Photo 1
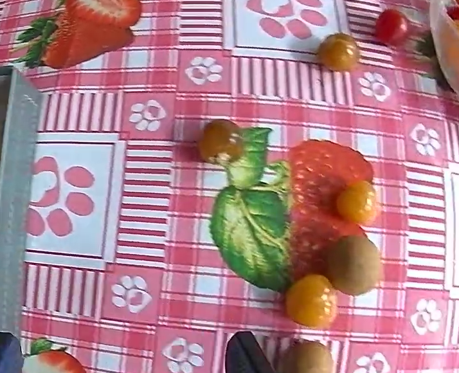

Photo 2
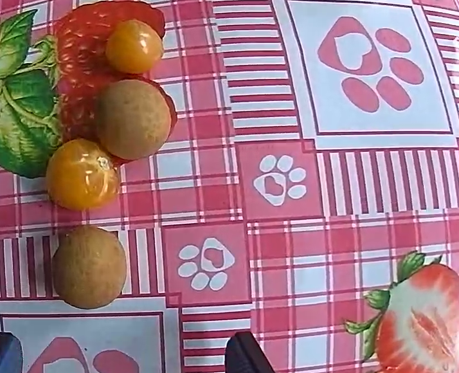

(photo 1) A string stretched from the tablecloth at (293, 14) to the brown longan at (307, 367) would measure 19 cm.
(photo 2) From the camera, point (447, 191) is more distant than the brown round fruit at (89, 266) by 3 cm.
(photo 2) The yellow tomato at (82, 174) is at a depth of 12 cm.
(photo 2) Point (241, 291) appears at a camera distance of 14 cm.
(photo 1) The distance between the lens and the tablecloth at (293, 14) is 23 cm.
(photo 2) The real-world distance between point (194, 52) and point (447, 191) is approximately 12 cm.
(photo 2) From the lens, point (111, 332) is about 13 cm away.
